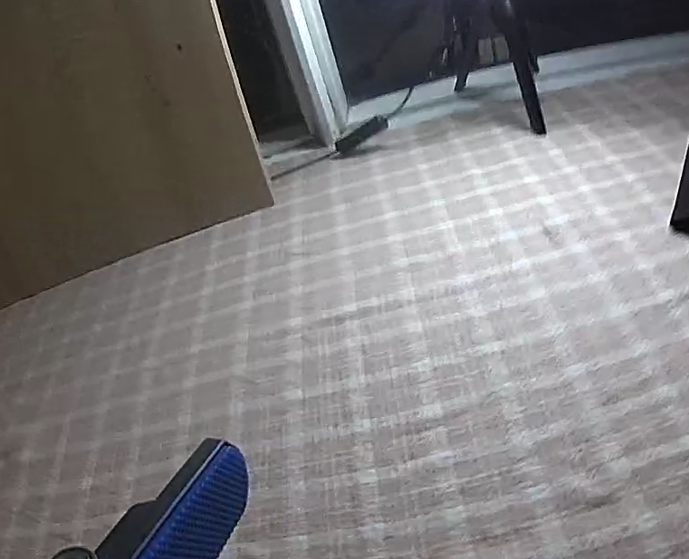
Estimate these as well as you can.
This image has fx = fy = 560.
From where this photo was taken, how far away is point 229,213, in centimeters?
approx. 59 centimeters
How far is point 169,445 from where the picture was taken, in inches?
approx. 15 inches
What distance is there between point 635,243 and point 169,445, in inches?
approx. 15 inches
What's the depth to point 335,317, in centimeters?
approx. 42 centimeters
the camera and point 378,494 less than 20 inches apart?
yes
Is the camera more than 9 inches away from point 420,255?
yes
